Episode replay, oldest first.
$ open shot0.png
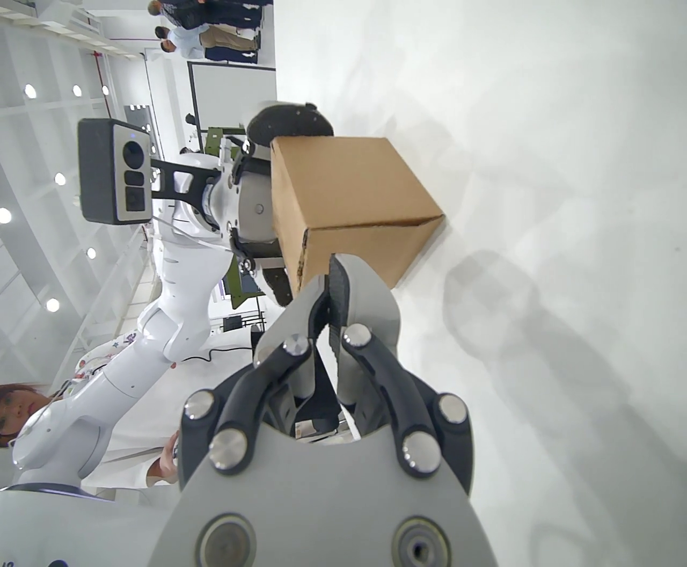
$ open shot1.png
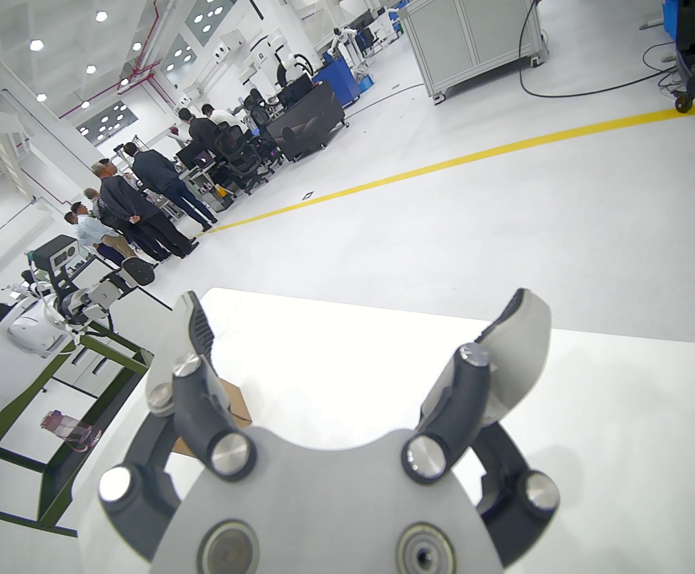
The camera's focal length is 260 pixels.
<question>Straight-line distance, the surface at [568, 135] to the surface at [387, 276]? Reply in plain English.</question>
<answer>The distance from the surface at [568, 135] to the surface at [387, 276] is 128.7 cm.</answer>
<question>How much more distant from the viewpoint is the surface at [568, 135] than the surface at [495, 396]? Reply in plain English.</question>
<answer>Along the viewing axis, the surface at [568, 135] lies beyond the surface at [495, 396] by 124.2 cm.</answer>
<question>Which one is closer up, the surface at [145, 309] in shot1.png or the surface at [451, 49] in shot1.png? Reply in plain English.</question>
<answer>When the surface at [145, 309] in shot1.png and the surface at [451, 49] in shot1.png are compared by distance to the camera, the closer is the surface at [145, 309] in shot1.png.</answer>
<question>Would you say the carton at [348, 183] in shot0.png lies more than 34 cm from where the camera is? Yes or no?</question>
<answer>No</answer>
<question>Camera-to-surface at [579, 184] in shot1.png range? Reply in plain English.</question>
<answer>The range from the camera to the surface at [579, 184] in shot1.png is 107.2 cm.</answer>
